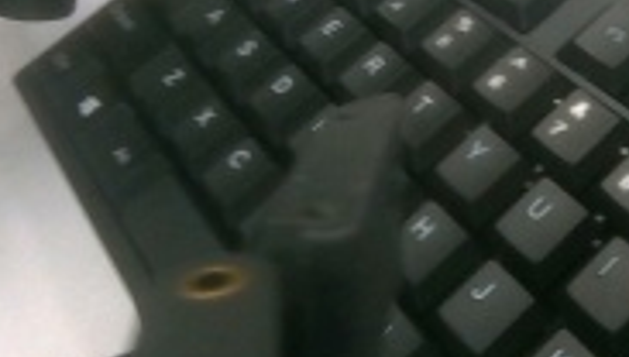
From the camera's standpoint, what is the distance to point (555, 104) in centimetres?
15.1

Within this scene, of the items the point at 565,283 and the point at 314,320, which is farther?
the point at 565,283

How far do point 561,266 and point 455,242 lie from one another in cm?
2.1

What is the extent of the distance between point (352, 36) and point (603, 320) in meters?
0.093

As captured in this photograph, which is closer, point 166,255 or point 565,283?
point 565,283

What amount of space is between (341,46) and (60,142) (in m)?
0.083

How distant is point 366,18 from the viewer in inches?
7.41

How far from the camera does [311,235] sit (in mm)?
73

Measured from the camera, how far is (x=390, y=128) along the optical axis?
0.094 m

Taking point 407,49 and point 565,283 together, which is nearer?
point 565,283

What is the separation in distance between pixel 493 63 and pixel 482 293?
0.054 metres

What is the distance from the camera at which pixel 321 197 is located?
7.9 cm

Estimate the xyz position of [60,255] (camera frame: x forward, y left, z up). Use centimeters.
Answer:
(21.5, 6.4, -1.9)

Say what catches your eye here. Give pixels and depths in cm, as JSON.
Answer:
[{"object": "letter keys", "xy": [537, 217], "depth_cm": 13.7}]

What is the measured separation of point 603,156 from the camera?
139 mm

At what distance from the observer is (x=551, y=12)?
0.163 metres

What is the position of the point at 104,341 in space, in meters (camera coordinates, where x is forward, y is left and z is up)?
(0.194, 0.047, -0.038)

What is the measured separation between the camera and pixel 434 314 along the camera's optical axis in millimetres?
139
